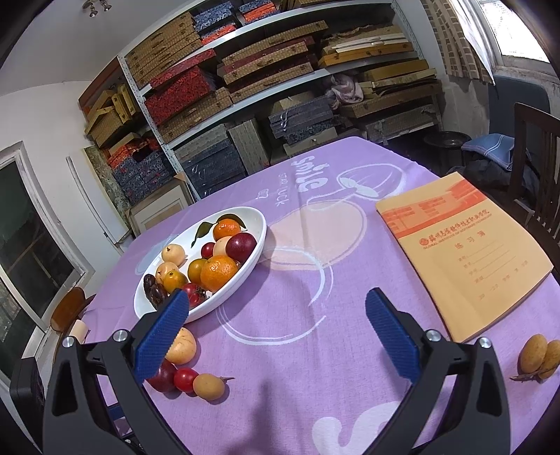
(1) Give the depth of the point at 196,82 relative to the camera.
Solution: 95.8 cm
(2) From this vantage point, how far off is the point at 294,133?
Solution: 122.4 cm
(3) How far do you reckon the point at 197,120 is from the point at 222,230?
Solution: 115.4 cm
